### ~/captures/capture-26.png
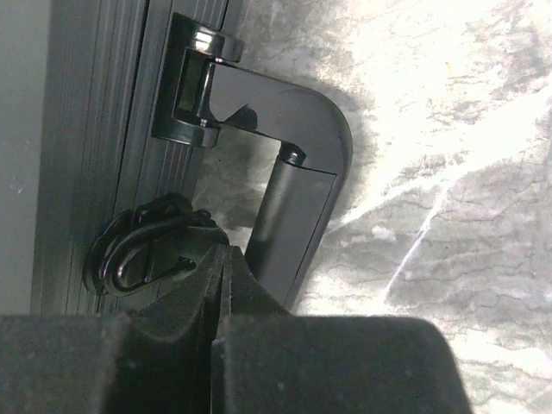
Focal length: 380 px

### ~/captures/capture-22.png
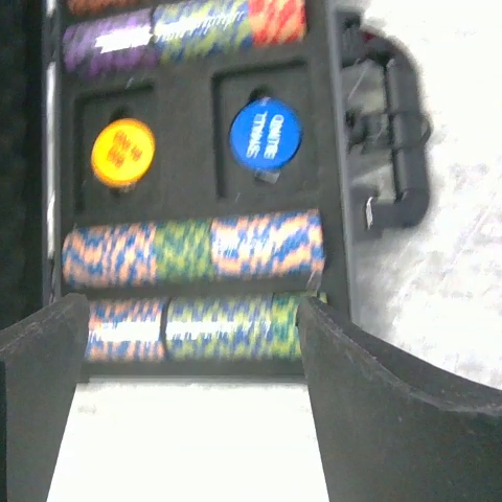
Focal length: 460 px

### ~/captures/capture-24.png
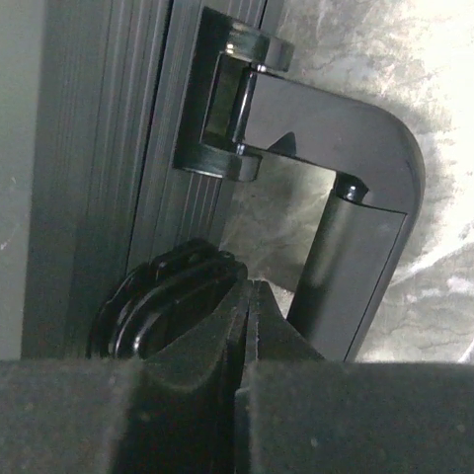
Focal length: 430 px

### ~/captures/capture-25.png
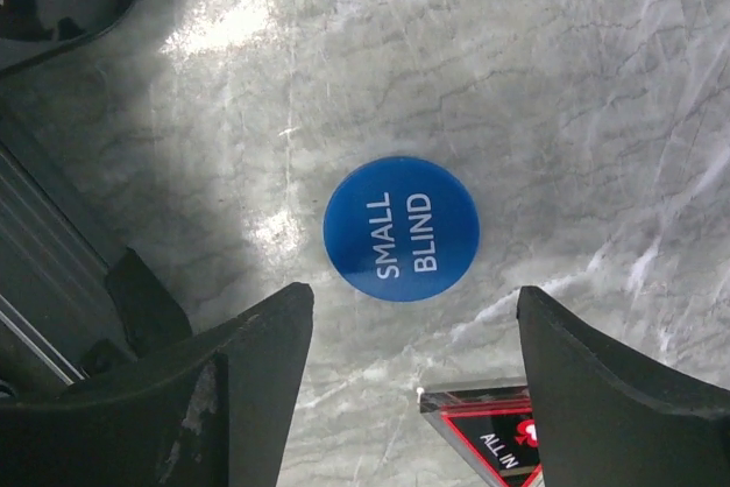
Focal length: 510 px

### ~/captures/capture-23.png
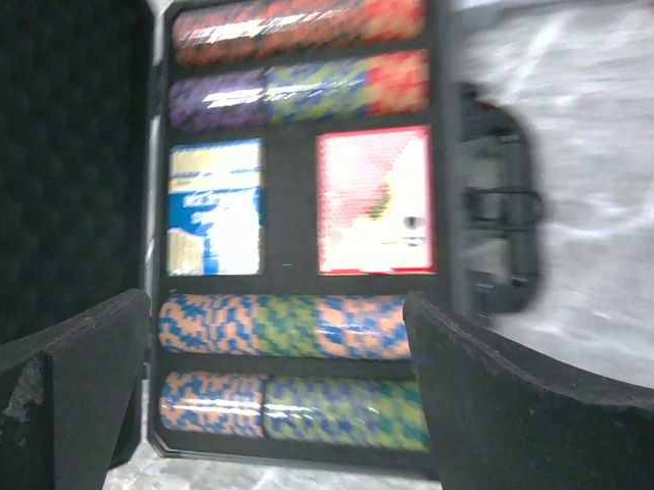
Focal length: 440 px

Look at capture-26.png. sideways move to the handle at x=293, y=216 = 2.5 cm to the right
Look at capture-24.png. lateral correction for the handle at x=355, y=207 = right
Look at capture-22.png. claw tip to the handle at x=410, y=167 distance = 22.5 cm
